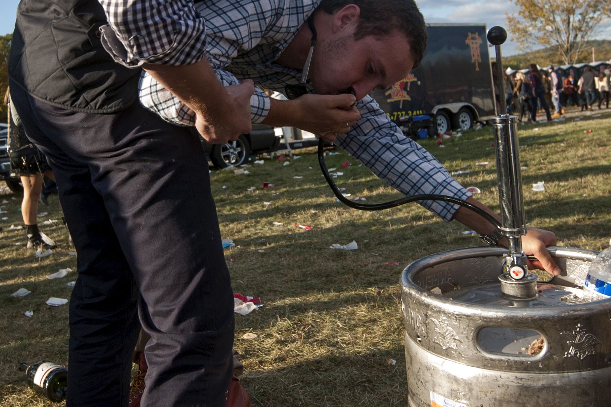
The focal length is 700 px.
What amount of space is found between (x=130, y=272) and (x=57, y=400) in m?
1.55

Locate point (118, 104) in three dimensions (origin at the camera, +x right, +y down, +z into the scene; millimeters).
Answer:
(-425, -225, 1564)

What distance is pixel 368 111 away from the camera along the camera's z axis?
2159 mm

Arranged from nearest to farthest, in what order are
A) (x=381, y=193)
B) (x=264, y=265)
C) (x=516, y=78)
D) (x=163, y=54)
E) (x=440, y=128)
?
(x=163, y=54), (x=264, y=265), (x=381, y=193), (x=440, y=128), (x=516, y=78)

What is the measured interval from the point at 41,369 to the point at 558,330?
2505 millimetres

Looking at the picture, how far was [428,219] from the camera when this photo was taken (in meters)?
6.40

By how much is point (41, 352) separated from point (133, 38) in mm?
3118

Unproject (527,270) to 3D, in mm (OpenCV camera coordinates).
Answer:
(542, 155, 1791)

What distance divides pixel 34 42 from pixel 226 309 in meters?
0.80

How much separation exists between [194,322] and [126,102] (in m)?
0.52

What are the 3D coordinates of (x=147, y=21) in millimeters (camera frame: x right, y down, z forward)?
(-291, -334, 1245)

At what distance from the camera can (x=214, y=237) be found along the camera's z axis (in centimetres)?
169

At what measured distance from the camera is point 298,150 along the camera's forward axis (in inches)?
612

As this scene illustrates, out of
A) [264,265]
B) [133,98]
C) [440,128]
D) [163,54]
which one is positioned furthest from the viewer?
[440,128]

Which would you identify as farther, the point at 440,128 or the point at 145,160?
the point at 440,128

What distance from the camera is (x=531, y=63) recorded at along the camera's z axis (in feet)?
87.5

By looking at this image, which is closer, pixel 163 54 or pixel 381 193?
pixel 163 54

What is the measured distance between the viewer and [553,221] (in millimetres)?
6142

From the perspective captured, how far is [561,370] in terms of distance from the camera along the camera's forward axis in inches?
60.8

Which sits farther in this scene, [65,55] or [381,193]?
[381,193]

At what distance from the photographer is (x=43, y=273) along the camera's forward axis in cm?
578

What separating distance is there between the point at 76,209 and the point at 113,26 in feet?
2.51

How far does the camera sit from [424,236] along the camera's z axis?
19.0 ft
